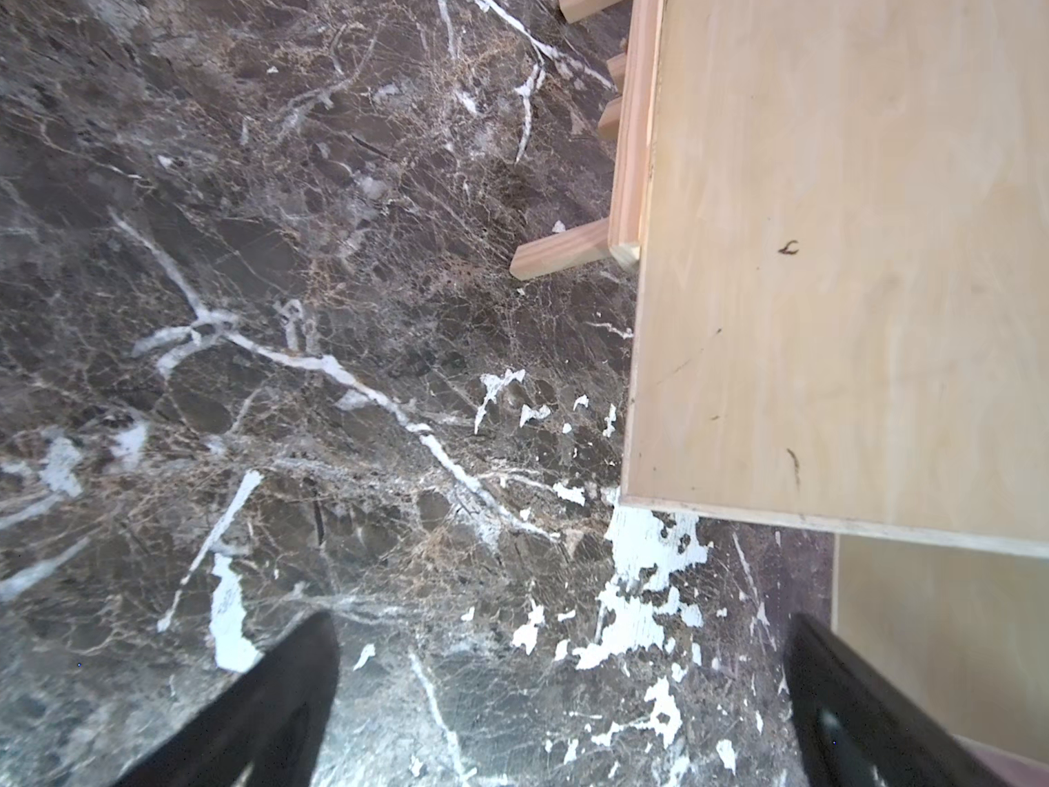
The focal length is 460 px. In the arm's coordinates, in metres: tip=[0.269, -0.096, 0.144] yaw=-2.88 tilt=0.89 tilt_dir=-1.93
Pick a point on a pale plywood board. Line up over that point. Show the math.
Pale plywood board: at (967, 124)
Spot straight below the gripper: (378, 553)
Gap right in the picture ≈ 0.117 m
Gap up in the picture ≈ 0.132 m
Picture right, in the arm's axes = (cos(yaw), sin(yaw)) = (cos(-2.88), sin(-2.88)) = (-0.966, -0.259)
Picture up, in the arm's axes = (-sin(yaw), cos(yaw)) = (0.259, -0.966)
Move = gap right * picture right + gap up * picture up = 0.117 * (-0.966, -0.259) + 0.132 * (0.259, -0.966) = (-0.079, -0.158) m
Target = tip + move = (0.269, -0.096) + (-0.079, -0.158) = (0.190, -0.254) m
Distance to move = sqrt((-0.079)^2 + (-0.158)^2) = 0.177 m
Already lined up (within 0.02 m)? 0.177 >= 0.02, so no
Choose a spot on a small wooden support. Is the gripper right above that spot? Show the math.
Small wooden support: at (576, 6)
Spot straight below the gripper: (378, 553)
Gap right in the picture ≈ 0.093 m
Gap up in the picture ≈ 0.314 m
Picture right, in the arm's axes = (cos(yaw), sin(yaw)) = (cos(-2.88), sin(-2.88)) = (-0.966, -0.259)
Picture up, in the arm's axes = (-sin(yaw), cos(yaw)) = (0.259, -0.966)
Move = gap right * picture right + gap up * picture up = 0.093 * (-0.966, -0.259) + 0.314 * (0.259, -0.966) = (-0.009, -0.327) m
Target = tip + move = (0.269, -0.096) + (-0.009, -0.327) = (0.260, -0.423) m
Distance to move = sqrt((-0.009)^2 + (-0.327)^2) = 0.327 m
Lined up (within 0.02 m)? 0.327 >= 0.02, so no
